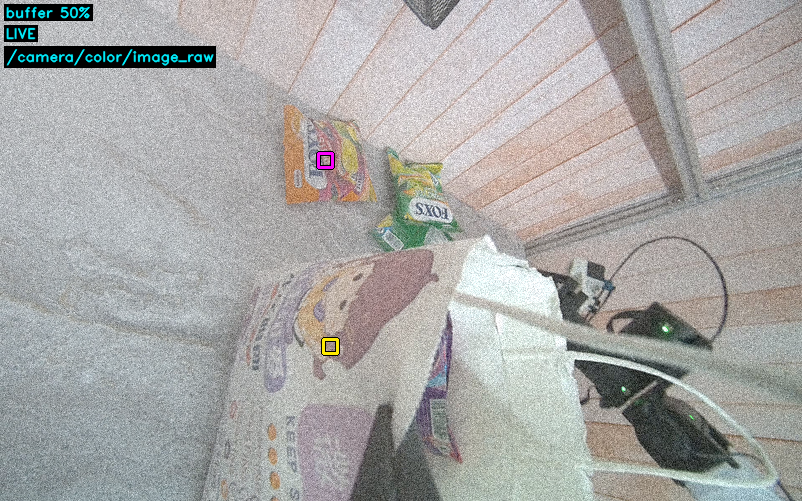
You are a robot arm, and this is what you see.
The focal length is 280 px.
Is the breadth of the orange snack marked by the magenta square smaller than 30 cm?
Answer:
Yes
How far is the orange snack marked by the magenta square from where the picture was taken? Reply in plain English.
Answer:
Somewhere near 39.4 cm.
